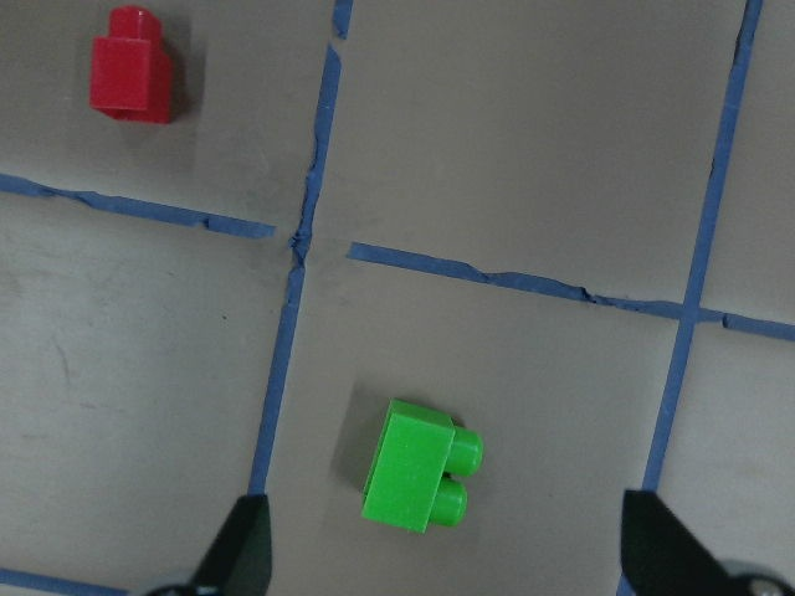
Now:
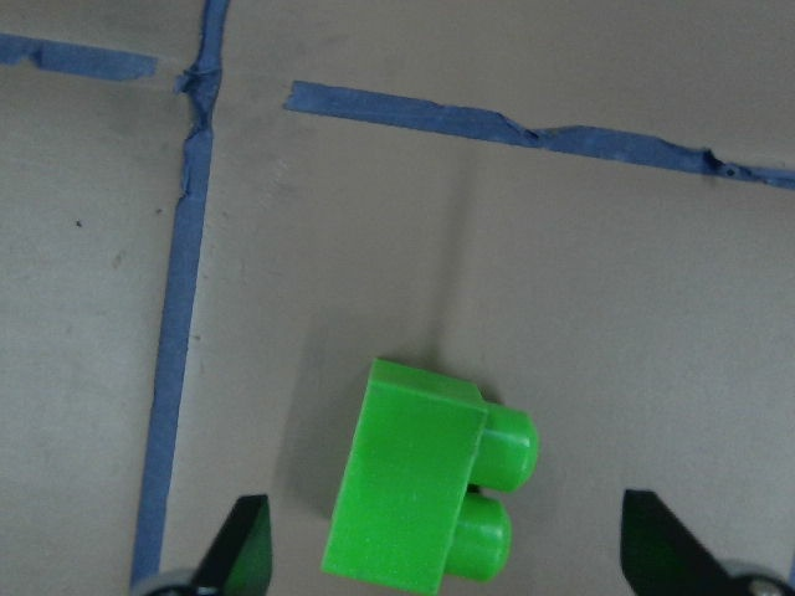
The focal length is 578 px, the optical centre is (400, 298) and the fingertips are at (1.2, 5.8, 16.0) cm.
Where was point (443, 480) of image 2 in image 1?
[429, 469]
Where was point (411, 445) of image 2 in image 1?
[412, 449]
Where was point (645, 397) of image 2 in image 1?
[547, 425]
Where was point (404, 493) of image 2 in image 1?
[408, 475]
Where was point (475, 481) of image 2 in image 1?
[447, 470]
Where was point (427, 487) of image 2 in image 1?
[421, 472]
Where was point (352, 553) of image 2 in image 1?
[378, 507]
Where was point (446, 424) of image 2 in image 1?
[432, 438]
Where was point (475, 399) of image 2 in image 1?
[448, 424]
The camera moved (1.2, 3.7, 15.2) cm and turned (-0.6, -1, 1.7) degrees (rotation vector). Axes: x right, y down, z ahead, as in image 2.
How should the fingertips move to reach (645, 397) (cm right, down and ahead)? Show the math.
Match in image 1: (547, 425)
Lens distortion: small
Corrected for the turn = (547, 425) rotated by (0.6, 1, -1.7) degrees = (561, 415)
Disparity in x = 561 - 645 = -84 px
Pixels from centre = 561 - 400 = 161 px
Depth = (focal length * move right - pixels from centre * move ahead) / disparity = (578 * 1.2 - 161 * 15.2) / (-84) = (693.6 - 2447.2) / (-84) = -1753.6 / (-84) = 20.9 cm
Right of the camera = (x - centre x) * depth / focal length = (645 - 400) * 20.9 / 578 = 8.9 cm
Down from the camera = (y - centre y) * depth / focal length = (397 - 298) * 20.9 / 578 = 3.6 cm
From the fingertips = (right, down, depth) - fingertips = (8.9, 3.6, 20.9) - (1.2, 5.8, 16.0) = (7.7, -2.2, 4.9) cm
Is that point where the fingertips would close? no
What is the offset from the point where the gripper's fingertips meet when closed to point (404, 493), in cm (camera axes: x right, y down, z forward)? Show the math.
Match in image 1: (408, 475)
Lens distortion: small
Corrected for the turn = (408, 475) rotated by (0.6, 1, -1.7) degrees = (423, 468)
Disparity in y = 468 - 493 = -25 px
Pixels from centre = 468 - 298 = 170 px
Depth = (focal length * move down - pixels from centre * move ahead) / disparity = (578 * 3.7 - 170 * 15.2) / (-25) = (2138.6 - 2584) / (-25) = -445.4 / (-25) = 17.8 cm
Right of the camera = (x - centre x) * depth / focal length = (404 - 400) * 17.8 / 578 = 0.1 cm
Down from the camera = (y - centre y) * depth / focal length = (493 - 298) * 17.8 / 578 = 6.0 cm
From the fingertips = (right, down, depth) - fingertips = (0.1, 6.0, 17.8) - (1.2, 5.8, 16.0) = (-1.1, 0.2, 1.8) cm
Is that point where the fingertips would close? no
